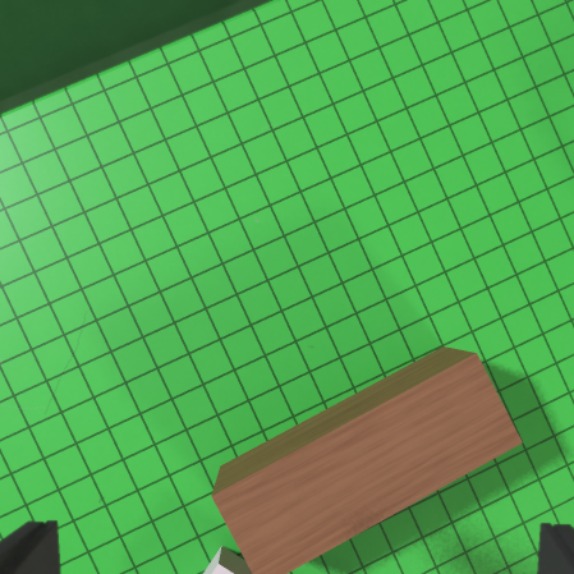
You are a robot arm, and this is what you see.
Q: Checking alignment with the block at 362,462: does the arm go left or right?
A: Right.
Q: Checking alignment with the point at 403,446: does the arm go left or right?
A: Right.
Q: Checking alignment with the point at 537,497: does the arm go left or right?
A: Right.
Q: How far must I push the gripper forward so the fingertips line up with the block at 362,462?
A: 8.7 centimetres.
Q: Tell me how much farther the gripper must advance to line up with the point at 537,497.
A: 12.8 centimetres.
